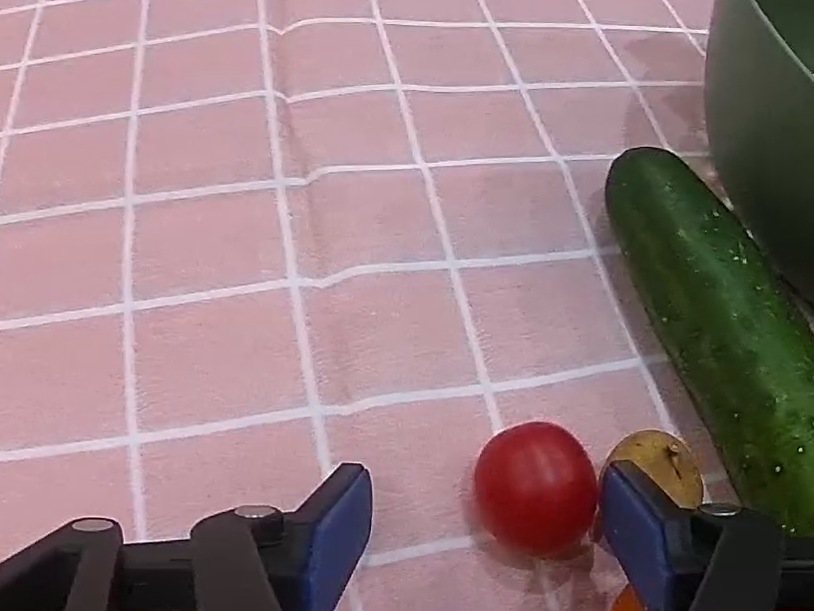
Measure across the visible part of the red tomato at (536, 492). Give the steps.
Actual size ≈ 3.1 cm
Edges: (536, 422), (536, 554)
Size in the image = 554 - 422 = 132 px
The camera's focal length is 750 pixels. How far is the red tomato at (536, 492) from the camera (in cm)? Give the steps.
Distance from the camera = focal length * actual size / size in the image = 750 * 3.1 / 132 = 17.6 cm
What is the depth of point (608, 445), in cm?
19.5
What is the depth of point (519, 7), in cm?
29.8
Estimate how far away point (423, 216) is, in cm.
22.5
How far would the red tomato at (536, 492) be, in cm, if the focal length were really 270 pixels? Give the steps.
Distance from the camera = focal length * actual size / size in the image = 270 * 3.1 / 132 = 6.3 cm
